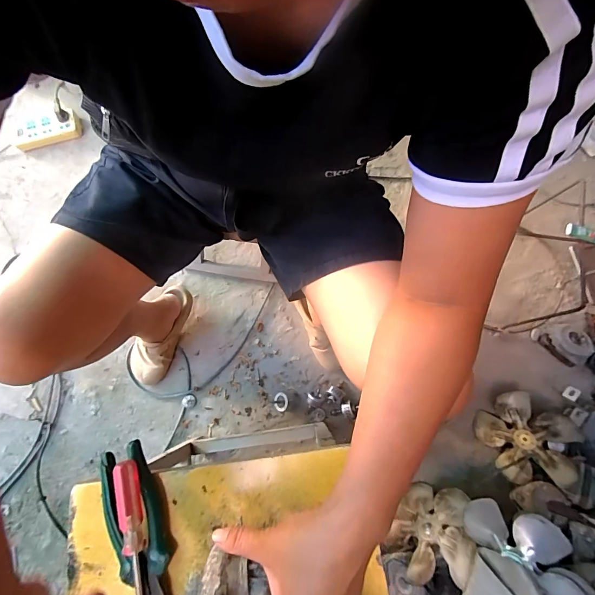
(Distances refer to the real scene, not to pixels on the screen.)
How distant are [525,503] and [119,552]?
757mm

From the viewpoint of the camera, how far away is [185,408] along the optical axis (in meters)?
0.82

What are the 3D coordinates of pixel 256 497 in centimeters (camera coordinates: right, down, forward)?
(-4.8, 21.8, 38.9)

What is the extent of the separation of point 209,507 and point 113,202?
377 mm

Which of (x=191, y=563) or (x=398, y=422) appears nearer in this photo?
(x=398, y=422)

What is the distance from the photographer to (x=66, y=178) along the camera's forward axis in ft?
3.02

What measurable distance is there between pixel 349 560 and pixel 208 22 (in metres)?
0.36

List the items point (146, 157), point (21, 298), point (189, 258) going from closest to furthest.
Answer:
1. point (21, 298)
2. point (146, 157)
3. point (189, 258)

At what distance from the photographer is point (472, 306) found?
0.30 metres

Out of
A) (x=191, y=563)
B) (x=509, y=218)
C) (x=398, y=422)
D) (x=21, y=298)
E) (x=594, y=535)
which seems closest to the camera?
(x=509, y=218)

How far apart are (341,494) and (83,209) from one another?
41.4cm

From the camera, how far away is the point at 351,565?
0.917ft

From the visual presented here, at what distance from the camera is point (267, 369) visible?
831mm

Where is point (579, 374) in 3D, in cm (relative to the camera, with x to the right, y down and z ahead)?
(64.6, 17.3, 85.9)

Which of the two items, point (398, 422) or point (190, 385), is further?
point (190, 385)

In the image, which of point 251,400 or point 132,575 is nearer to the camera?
point 132,575

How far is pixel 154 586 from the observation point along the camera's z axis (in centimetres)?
35.5

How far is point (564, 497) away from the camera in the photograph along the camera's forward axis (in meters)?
0.74

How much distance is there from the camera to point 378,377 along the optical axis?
12.61 inches

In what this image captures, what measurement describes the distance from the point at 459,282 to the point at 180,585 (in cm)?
41.3

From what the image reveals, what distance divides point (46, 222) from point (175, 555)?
2.922ft

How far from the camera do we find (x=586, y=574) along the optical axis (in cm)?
61.2

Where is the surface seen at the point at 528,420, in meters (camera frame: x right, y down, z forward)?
(0.476, 0.251, 0.769)
